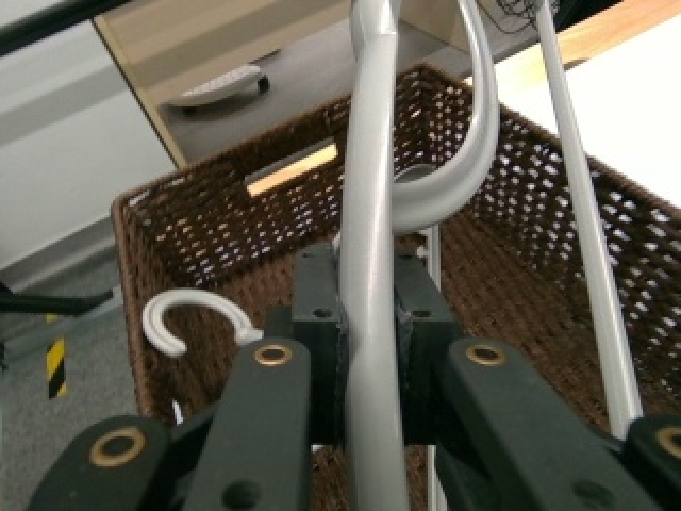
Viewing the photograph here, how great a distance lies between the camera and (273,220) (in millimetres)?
390

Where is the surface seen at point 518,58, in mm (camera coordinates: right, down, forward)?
(219, -245, 587)

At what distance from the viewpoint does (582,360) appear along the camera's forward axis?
299 millimetres

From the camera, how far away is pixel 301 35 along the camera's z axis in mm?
1417

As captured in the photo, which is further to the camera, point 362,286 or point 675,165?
point 675,165

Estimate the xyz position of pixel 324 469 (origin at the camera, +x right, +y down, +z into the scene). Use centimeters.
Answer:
(-1.0, 13.2, 28.3)

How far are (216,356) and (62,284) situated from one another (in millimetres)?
1256

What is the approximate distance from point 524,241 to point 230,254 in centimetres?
23.2

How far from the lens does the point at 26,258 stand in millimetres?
1342

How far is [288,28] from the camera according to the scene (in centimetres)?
138.8

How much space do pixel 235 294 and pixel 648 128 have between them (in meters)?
0.396

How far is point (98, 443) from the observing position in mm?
58

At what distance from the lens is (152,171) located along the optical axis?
140.8 centimetres

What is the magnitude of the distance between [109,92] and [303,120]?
1.110 meters

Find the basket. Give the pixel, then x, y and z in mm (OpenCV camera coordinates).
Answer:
(207, 213), at (-105, -33, 358)

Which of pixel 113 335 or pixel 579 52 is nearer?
pixel 579 52

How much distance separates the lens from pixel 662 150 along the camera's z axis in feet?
1.351

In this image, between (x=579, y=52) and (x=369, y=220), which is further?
(x=579, y=52)
